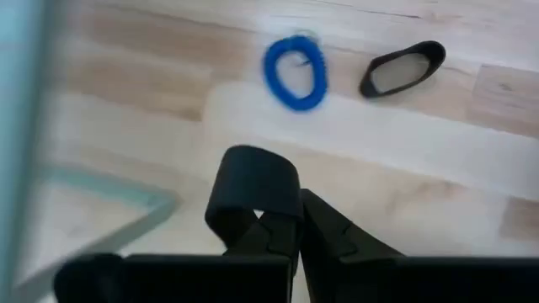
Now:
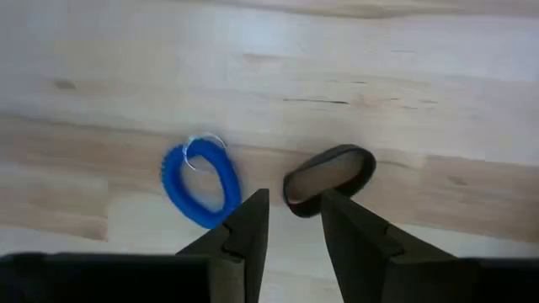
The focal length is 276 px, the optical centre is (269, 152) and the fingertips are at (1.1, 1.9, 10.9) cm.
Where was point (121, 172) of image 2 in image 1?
[226, 62]
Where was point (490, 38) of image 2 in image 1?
out of view
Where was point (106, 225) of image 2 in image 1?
[204, 108]
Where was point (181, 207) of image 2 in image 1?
[275, 90]
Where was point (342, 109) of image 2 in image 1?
[415, 23]
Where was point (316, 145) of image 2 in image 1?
[391, 48]
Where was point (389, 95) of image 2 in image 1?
[456, 12]
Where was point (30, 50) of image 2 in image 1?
out of view
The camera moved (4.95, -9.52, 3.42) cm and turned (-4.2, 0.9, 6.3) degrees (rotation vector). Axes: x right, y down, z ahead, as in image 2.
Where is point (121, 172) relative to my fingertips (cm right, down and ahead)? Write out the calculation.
Same point in image 1: (226, 62)
Lens distortion: small
Corrected for the turn = (226, 62) rotated by (4.2, -0.9, -6.3) degrees = (209, 45)
Shift in y = 45 - 172 = -127 px
Pixels from centre = 45 - 152 = -107 px
Depth = (focal length * move down - pixels from centre * move ahead) / shift = (276 * (-9.52) - (-107) * 3.42) / (-127) = (-2627.52 - (-365.94)) / (-127) = -2261.58 / (-127) = 17.8 cm
Right of the camera = (x - centre x) * depth / focal length = (121 - 269) * 17.8 / 276 = -9.5 cm
Down from the camera = (y - centre y) * depth / focal length = (172 - 152) * 17.8 / 276 = 1.3 cm
From the fingertips = (right, down, depth) - fingertips = (-9.5, 1.3, 17.8) - (1.1, 1.9, 10.9) = (-10.6, -0.6, 6.9) cm
Would closing now pinch that exact spot? no
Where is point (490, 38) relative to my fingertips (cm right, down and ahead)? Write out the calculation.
Same point in image 1: out of view, so can't triangulate
Depth: about 14.3 cm
Right of the camera: about 11.6 cm
Down from the camera: about -6.0 cm
From the fingertips = (right, down, depth) - fingertips = (11.6, -6.0, 14.3) - (1.1, 1.9, 10.9) = (10.5, -7.9, 3.4) cm
Would closing now pinch that exact spot? no
